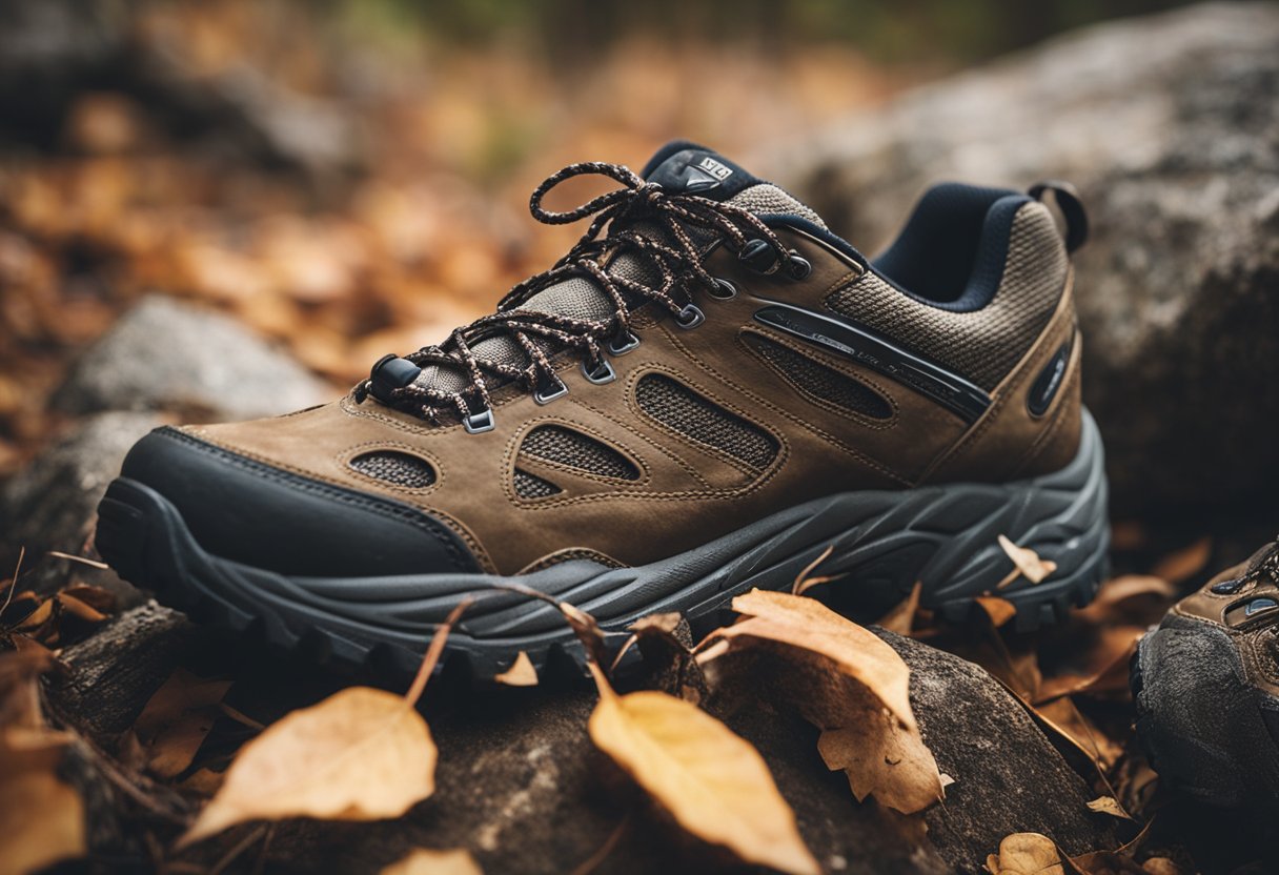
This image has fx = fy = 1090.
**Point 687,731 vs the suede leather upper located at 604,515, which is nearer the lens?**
Point 687,731.

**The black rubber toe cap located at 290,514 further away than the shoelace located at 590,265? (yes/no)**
No.

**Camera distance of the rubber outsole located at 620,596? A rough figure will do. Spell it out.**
Thirty-two centimetres.

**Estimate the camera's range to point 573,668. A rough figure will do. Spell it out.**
Thirty centimetres.

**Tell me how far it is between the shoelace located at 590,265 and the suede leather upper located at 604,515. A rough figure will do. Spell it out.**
Eight centimetres.

